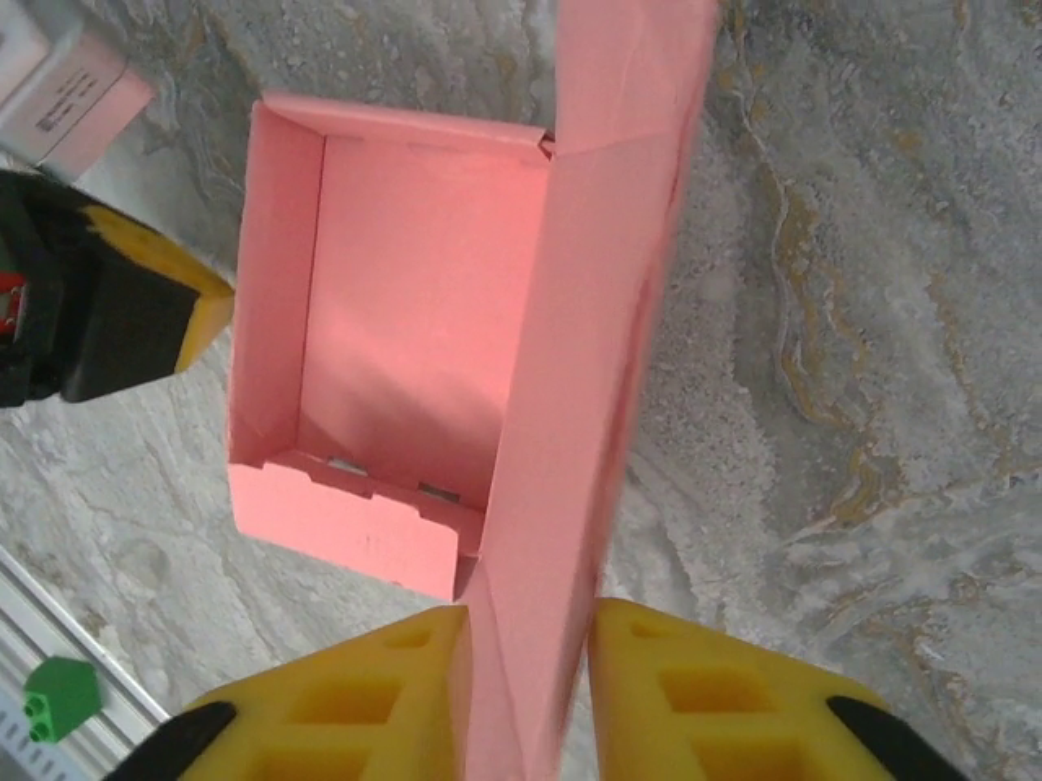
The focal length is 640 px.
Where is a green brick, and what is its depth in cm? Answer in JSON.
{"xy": [62, 695], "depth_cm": 35.6}
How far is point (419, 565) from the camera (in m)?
0.240
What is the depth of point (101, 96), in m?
0.174
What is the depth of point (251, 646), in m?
0.332
